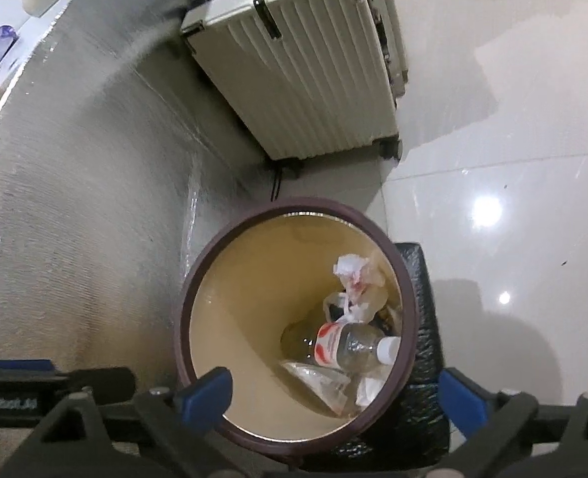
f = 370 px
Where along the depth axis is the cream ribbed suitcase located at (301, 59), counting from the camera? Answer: 66.8 cm
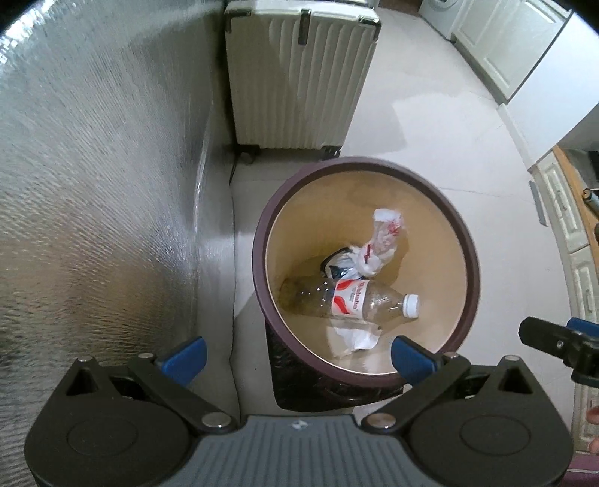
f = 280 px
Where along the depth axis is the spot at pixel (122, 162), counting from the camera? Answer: 17.4 cm
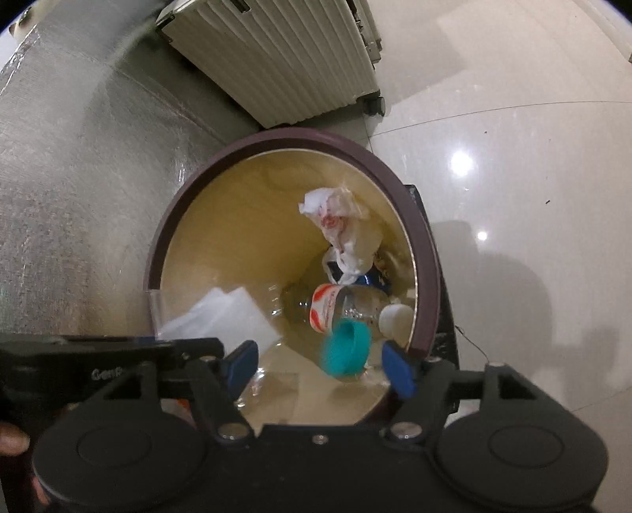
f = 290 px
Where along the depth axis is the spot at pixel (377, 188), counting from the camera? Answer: 18.0 cm
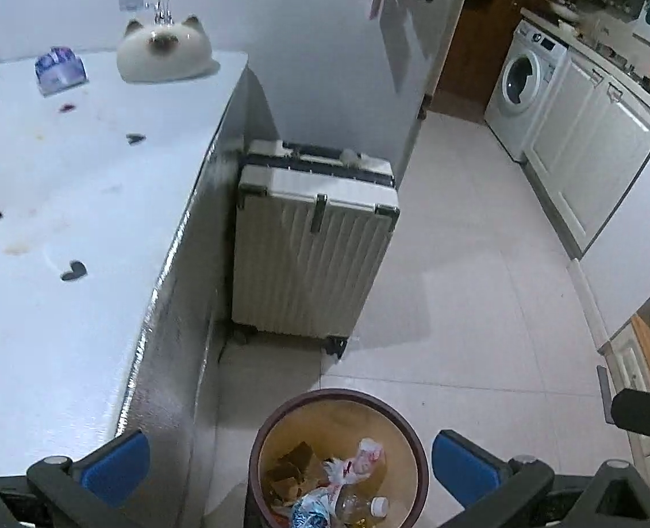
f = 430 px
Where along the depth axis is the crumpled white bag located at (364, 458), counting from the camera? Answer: 60.9 cm
